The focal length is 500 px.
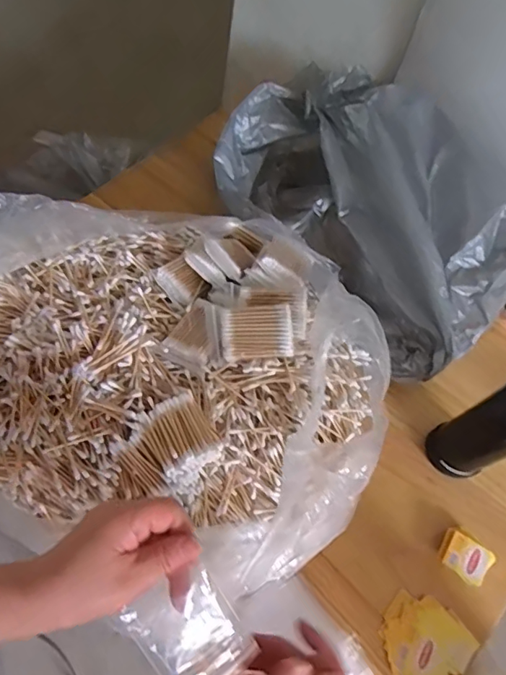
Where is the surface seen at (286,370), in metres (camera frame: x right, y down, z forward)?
(0.034, 0.035, 0.533)

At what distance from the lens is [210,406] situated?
513 millimetres

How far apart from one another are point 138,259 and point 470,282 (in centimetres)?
41.5

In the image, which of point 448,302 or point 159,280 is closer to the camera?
point 159,280

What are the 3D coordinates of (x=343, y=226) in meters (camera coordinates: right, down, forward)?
(0.122, -0.153, 0.712)

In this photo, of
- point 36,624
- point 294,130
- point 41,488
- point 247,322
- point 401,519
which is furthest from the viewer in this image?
point 294,130

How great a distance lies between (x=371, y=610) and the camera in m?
0.555

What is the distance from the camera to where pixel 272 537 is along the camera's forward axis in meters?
0.393

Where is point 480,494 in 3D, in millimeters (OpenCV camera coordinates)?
(267, 187, 625)

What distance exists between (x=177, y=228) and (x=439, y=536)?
0.478m

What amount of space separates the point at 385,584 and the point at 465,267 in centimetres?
39.4

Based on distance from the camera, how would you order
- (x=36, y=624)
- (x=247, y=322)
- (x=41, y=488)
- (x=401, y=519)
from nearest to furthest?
(x=36, y=624) < (x=41, y=488) < (x=247, y=322) < (x=401, y=519)

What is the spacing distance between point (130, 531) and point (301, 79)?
0.749 m

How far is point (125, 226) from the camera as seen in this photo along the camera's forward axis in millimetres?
609

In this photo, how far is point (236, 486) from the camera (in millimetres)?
491

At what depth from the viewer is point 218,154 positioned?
0.730 meters

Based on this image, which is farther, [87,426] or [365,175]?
[365,175]

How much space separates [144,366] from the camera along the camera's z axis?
1.710 feet

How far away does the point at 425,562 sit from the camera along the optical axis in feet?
1.895

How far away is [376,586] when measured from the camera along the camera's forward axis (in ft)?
1.864

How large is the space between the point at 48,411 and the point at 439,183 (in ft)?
1.851

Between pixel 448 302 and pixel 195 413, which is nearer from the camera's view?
pixel 195 413
